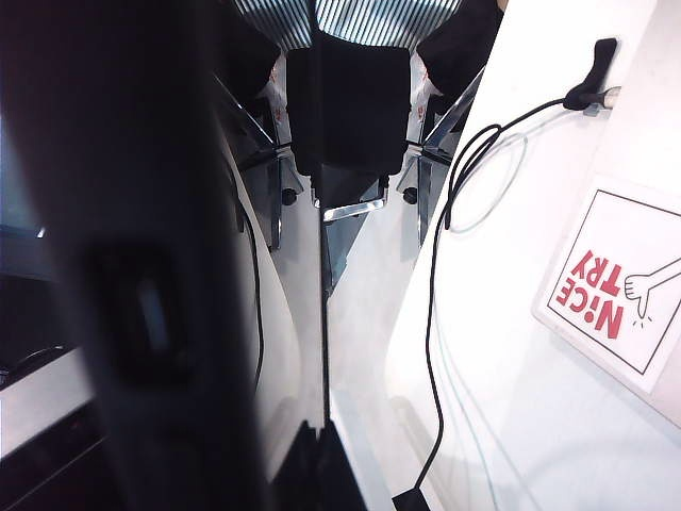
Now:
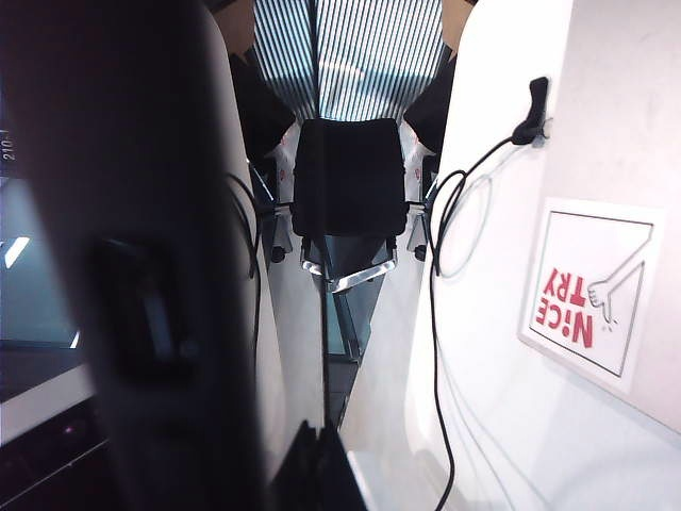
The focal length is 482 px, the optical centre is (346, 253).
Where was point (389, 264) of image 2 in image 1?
[378, 203]
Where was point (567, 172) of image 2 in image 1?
[626, 152]
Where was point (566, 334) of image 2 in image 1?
[589, 320]
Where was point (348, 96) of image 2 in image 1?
[362, 15]
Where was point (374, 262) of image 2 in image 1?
[362, 198]
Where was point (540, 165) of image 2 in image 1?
[591, 136]
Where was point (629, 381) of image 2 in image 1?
[652, 381]
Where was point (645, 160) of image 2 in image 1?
out of view
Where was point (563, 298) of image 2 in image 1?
[593, 283]
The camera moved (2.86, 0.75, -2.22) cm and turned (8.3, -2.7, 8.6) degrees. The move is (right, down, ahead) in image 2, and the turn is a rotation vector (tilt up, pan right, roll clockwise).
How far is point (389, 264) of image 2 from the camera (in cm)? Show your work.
Match in image 1: (378, 203)
Lens distortion: small
With the camera's turn undone = (378, 203) rotated by (-8.3, 2.7, -8.6) degrees = (398, 267)
Shift in x = 398 − 389 = 9 px, too small to triangulate
Depth by eye ≈ 170.7 cm
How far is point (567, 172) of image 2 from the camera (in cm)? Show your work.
Match in image 1: (626, 152)
Lens distortion: small
With the camera's turn undone = (626, 152) rotated by (-8.3, 2.7, -8.6) degrees = (636, 179)
Shift in x = 636 − 567 = 69 px
Pixels from centre = 636 − 346 = 290 px
Depth = (focal length × move right − pixels from centre × move ahead) ÷ shift = (482 × 2.86 − 290 × (-2.22)) ÷ 69 = (1378.52 − (-643.8)) ÷ 69 = 2022.32 ÷ 69 = 29.3 cm
